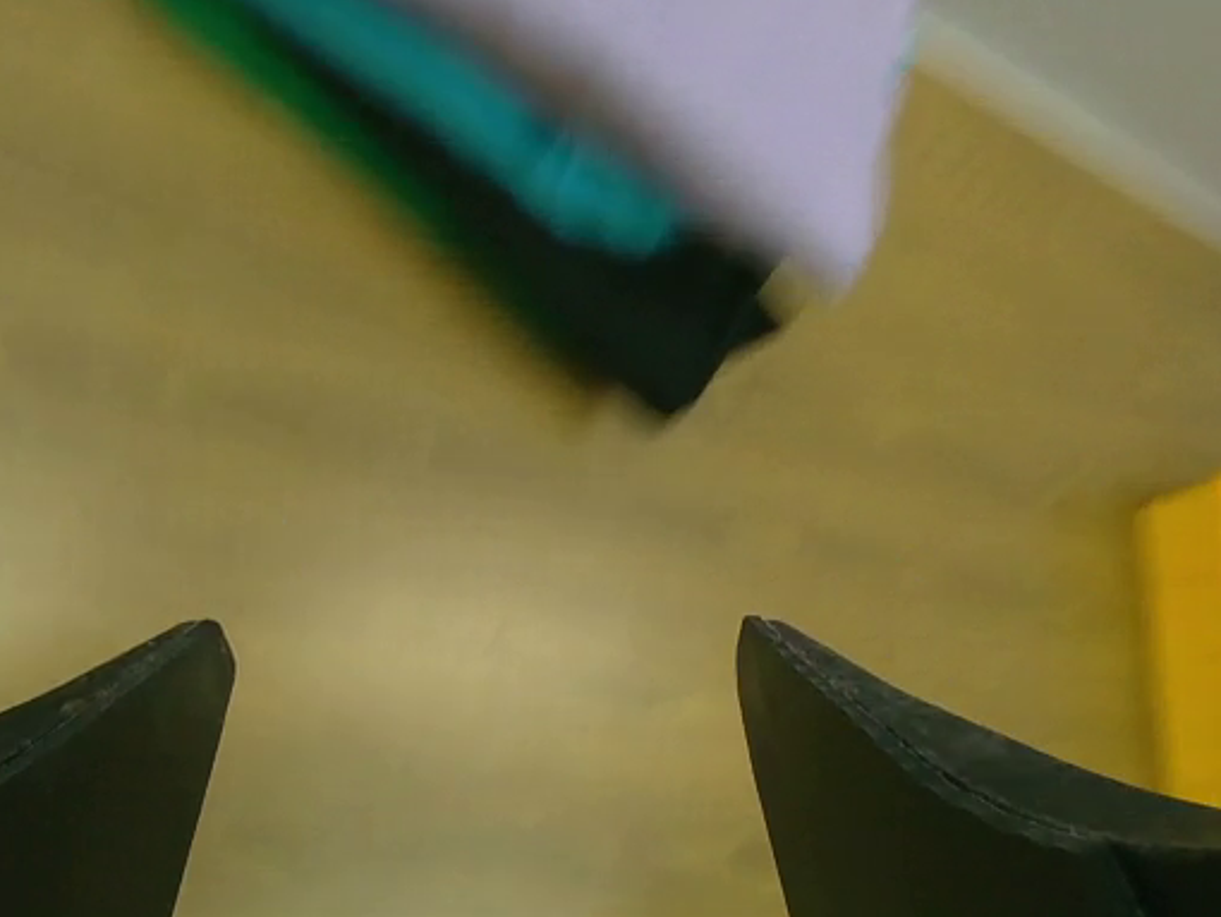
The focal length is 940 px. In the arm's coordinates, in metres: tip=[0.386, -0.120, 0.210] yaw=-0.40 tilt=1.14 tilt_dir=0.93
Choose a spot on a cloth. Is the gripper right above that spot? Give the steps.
Cloth: pixel (393, 56)
Going straight down, the gripper lands at: (236, 684)
Error right in the picture ~ 0.025 m
Error up in the picture ~ 0.204 m
Picture right, in the arm's axes = (cos(yaw), sin(yaw)) = (cos(-0.40), sin(-0.40)) = (0.921, -0.389)
Picture up, in the arm's axes = (-sin(yaw), cos(yaw)) = (0.389, 0.921)
Move = error right * picture right + error up * picture up = 0.025 * (0.921, -0.389) + 0.204 * (0.389, 0.921) = (0.102, 0.178) m
Target = tip + move = (0.386, -0.120) + (0.102, 0.178) = (0.488, 0.058) m
Length of the move = sqrt(0.102**2 + 0.178**2) = 0.205 m
Lined up (within 0.02 m)? 0.205 >= 0.02, so no
